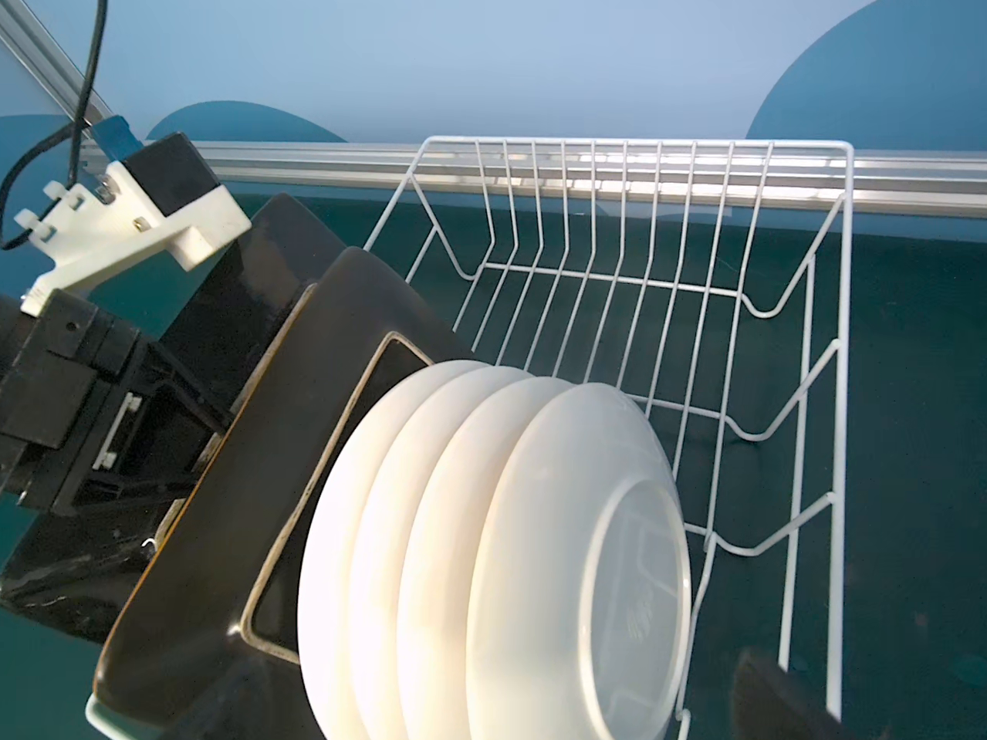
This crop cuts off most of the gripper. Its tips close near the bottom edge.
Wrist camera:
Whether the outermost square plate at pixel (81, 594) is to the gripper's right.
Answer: nope
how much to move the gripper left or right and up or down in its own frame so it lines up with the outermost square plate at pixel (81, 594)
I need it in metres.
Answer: 0.161 m left; 0.070 m down
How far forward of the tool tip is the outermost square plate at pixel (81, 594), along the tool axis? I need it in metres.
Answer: about 0.085 m
